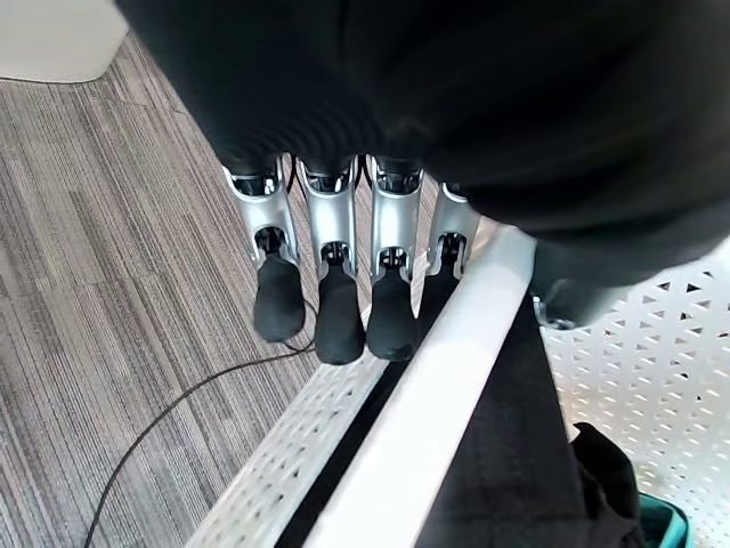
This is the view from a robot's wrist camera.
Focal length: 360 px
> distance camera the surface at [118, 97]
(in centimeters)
83.6 centimeters
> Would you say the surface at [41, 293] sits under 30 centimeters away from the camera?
No
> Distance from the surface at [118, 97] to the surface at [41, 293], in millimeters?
523 millimeters
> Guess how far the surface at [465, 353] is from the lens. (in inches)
2.7 inches
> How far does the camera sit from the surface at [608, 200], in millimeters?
58 millimeters
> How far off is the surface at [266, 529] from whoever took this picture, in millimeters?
133 millimeters
